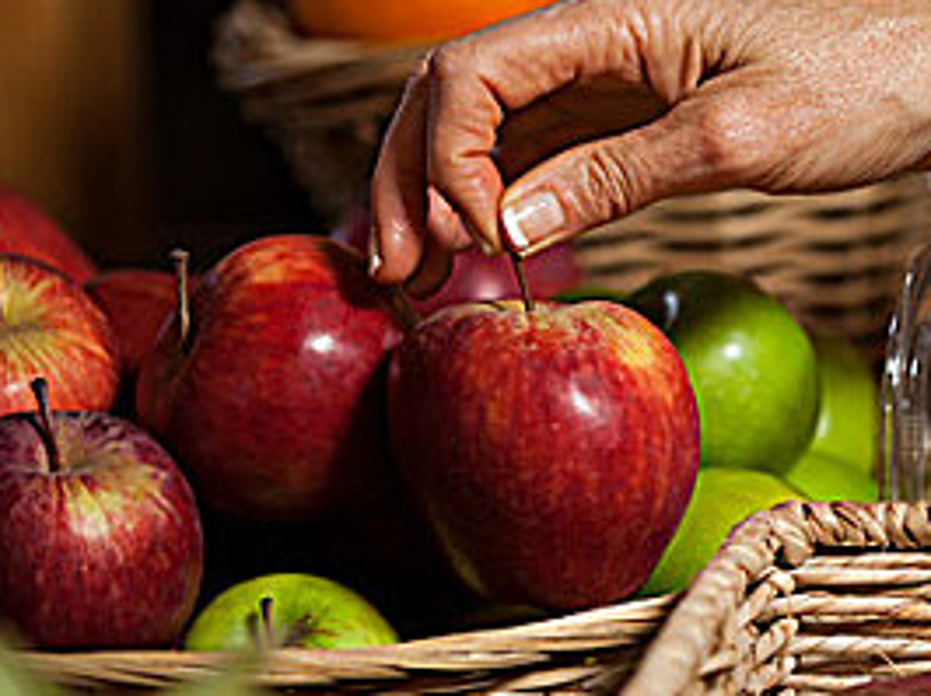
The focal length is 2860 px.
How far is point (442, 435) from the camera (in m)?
0.698
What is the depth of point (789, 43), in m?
0.782
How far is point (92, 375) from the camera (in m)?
0.748
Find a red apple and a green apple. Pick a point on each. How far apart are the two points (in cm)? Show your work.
Red apple: at (544, 445), depth: about 69.3 cm
Green apple: at (288, 617), depth: about 70.8 cm
Difference in the image plane: about 7.8 cm
Depth difference = 70.8 - 69.3 = 1.5 cm
Straight-line distance = sqrt(difference in the image plane^2 + depth difference^2) = sqrt(7.8^2 + 1.5^2) = 7.9 cm
